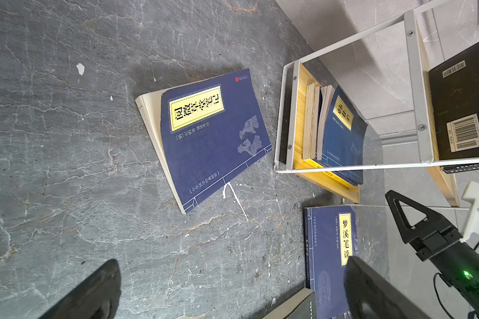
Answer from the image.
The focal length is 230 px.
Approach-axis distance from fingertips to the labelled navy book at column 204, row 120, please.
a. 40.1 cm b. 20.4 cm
b
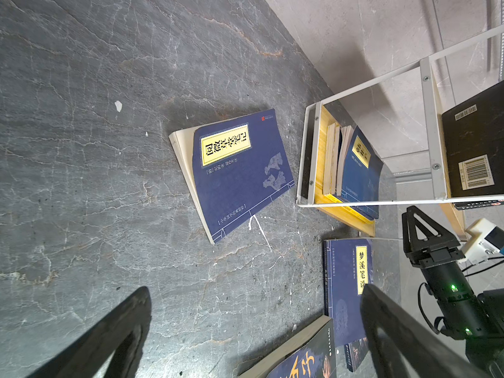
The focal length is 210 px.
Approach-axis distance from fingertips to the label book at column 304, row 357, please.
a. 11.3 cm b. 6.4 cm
a
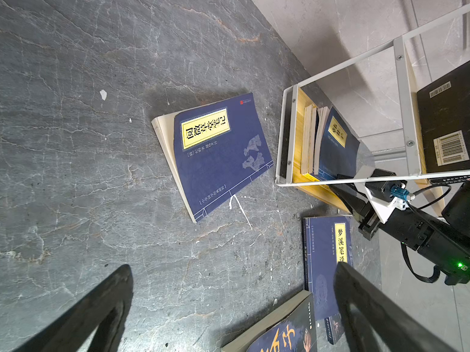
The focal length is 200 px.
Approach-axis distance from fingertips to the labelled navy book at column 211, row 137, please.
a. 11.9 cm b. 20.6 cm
b
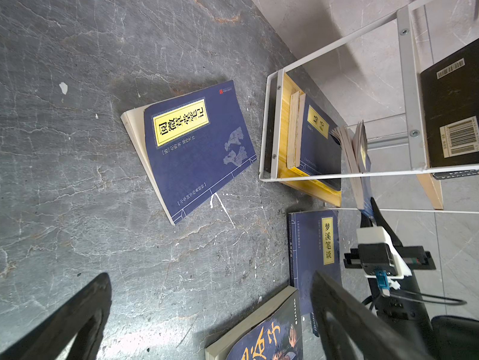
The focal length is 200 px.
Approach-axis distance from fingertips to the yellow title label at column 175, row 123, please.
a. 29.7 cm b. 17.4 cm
b
